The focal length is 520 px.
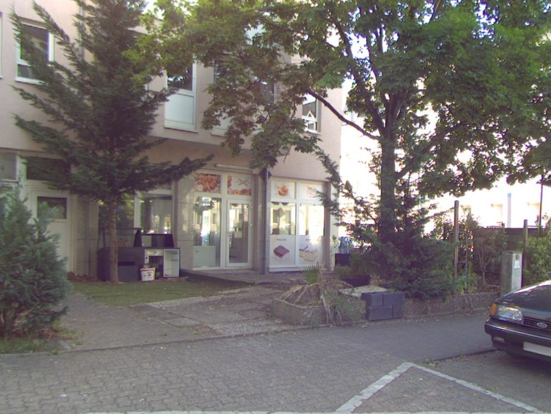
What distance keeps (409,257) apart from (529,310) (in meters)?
2.93

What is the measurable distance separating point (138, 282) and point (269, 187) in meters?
5.79

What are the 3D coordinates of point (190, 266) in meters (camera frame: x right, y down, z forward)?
(-2.48, 1.69, 15.47)

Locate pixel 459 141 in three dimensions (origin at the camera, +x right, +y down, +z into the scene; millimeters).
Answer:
(5297, -1797, 14788)

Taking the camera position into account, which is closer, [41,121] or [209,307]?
[209,307]

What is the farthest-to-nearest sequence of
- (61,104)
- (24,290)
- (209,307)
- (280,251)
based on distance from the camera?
(280,251) → (61,104) → (209,307) → (24,290)

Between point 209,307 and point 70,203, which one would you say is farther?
point 70,203

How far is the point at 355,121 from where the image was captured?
1194cm

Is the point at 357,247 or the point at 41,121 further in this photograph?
the point at 41,121

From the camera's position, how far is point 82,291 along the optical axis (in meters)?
11.0

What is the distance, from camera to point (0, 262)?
231 inches

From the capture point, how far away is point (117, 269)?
12.9 meters

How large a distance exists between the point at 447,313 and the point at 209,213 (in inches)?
693

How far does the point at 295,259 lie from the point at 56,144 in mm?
9155

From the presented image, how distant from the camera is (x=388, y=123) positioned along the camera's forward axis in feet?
39.6

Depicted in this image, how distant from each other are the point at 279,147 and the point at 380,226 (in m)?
2.15

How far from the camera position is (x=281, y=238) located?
17.7m

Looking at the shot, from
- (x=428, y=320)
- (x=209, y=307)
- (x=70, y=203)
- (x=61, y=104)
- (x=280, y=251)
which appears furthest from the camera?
(x=280, y=251)

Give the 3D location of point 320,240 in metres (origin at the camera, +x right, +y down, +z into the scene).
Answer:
(1.63, 1.18, 18.70)

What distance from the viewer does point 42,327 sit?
22.7 ft

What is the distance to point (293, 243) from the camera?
58.9ft

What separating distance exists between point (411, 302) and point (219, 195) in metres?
8.91

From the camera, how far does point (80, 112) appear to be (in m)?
11.3
